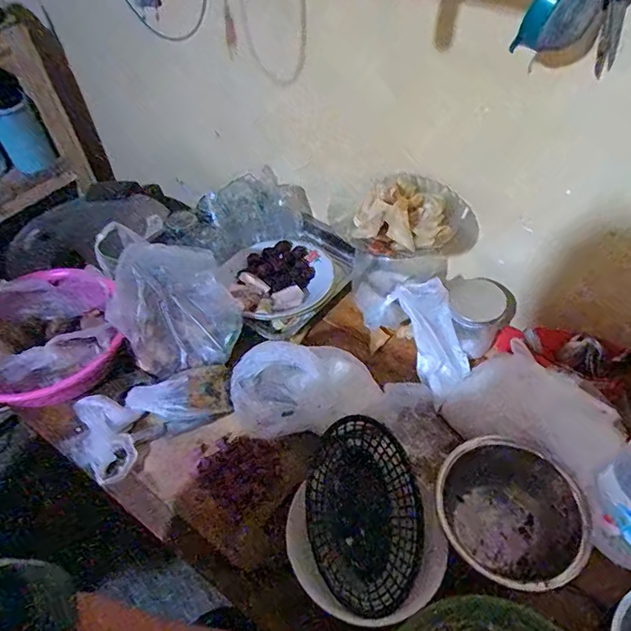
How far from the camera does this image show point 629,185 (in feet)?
1.997

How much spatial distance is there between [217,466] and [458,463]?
336mm

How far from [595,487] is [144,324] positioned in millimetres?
655

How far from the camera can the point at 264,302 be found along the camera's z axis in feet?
2.839

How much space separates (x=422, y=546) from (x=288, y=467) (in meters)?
0.199

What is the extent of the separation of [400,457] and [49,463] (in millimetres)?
480

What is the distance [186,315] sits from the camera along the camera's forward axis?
0.789 m

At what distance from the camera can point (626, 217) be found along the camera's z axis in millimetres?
635

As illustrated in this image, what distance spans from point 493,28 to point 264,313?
51.6 cm

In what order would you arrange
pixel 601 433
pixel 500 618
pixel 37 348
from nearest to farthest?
pixel 500 618 < pixel 601 433 < pixel 37 348

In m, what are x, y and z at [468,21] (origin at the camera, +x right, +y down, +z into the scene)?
(0.191, -0.368, 0.612)

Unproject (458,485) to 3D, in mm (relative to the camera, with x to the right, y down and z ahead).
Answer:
(196, 233, 672)

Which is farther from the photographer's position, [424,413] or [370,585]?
[424,413]

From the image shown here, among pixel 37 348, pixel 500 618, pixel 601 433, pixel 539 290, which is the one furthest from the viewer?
pixel 539 290

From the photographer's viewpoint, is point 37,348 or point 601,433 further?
point 37,348

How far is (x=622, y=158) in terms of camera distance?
59.3cm

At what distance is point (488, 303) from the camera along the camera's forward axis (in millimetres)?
761

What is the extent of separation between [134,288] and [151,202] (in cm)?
59.0

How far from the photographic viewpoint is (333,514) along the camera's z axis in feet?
1.976

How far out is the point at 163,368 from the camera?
2.651 ft

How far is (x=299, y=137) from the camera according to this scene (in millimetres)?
989

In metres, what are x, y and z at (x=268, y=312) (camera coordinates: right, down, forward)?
(-0.080, -0.005, 0.831)
